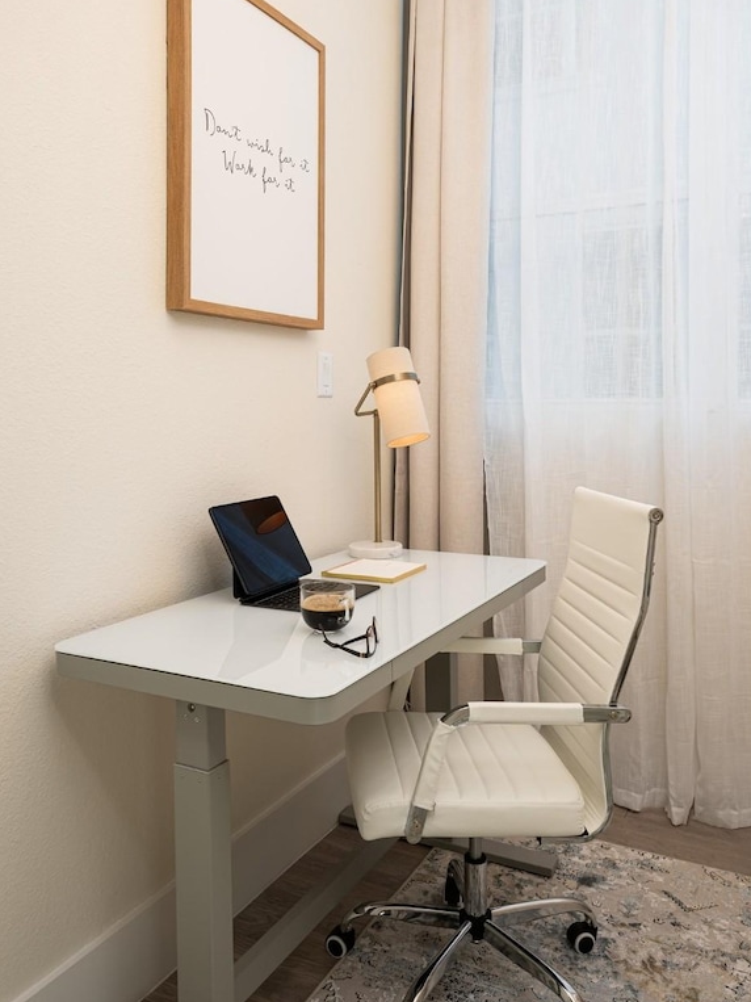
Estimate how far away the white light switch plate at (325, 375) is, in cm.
228.2
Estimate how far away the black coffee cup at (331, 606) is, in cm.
144.0
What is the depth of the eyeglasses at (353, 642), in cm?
138.4
